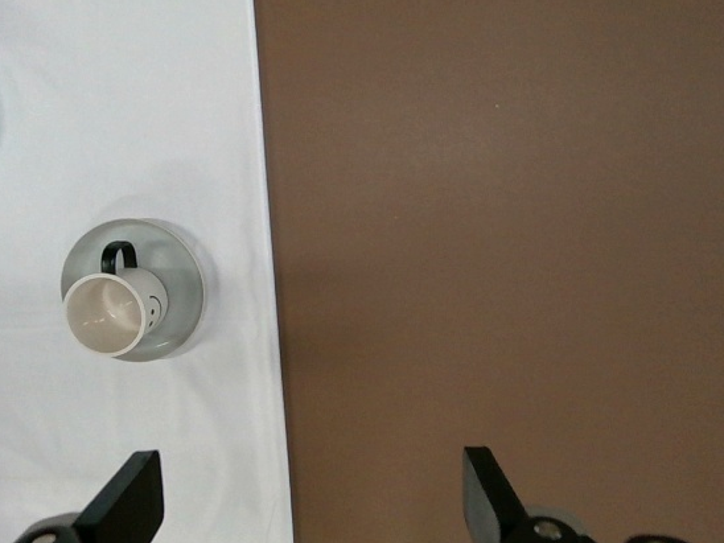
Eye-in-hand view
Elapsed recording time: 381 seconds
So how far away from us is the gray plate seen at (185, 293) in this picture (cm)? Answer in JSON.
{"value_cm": 64.6}
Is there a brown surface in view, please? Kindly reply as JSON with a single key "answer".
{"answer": "yes"}
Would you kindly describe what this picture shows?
A white mug with a black handle lies on a gray plate on a white surface, next to a plain brown area, with the dark gripper fingers visible at the bottom.
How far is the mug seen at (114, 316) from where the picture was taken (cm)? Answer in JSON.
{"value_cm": 65.2}
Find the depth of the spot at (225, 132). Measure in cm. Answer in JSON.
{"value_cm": 61.9}
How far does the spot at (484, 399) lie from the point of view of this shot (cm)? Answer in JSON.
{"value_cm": 66.7}
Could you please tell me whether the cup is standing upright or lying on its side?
Lying on its side
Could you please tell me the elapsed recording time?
The elapsed recording time is 381 seconds.
